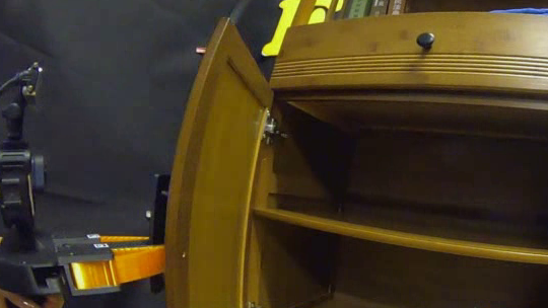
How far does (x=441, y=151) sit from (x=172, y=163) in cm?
88.4

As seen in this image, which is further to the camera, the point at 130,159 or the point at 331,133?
the point at 130,159

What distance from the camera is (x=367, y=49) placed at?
473 mm

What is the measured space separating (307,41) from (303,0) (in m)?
0.170

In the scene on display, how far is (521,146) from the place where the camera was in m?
0.575

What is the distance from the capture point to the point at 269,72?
1.156m

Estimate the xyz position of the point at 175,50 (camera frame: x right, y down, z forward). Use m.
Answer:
(-0.396, -0.423, 1.127)

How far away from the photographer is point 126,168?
0.976 metres

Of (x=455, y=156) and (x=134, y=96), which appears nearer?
(x=455, y=156)

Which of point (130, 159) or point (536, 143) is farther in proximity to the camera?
point (130, 159)

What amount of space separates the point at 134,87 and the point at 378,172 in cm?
83.1

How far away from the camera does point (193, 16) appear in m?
1.178

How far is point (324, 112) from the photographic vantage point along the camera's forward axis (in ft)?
1.994

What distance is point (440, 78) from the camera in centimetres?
38.6

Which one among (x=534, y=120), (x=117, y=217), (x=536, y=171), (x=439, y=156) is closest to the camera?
(x=534, y=120)

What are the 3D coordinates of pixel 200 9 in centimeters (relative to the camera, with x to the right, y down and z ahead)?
(-35.0, -64.7, 119.8)

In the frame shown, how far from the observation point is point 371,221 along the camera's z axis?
0.752 meters

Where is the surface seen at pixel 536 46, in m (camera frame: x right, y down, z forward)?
(0.334, -0.180, 0.310)

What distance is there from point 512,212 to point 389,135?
0.374m

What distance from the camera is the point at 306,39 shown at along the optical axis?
1.830 feet

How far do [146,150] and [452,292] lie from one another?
3.328 feet

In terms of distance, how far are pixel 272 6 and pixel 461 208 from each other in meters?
1.157

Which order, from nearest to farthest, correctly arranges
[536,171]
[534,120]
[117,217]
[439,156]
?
[534,120]
[536,171]
[439,156]
[117,217]
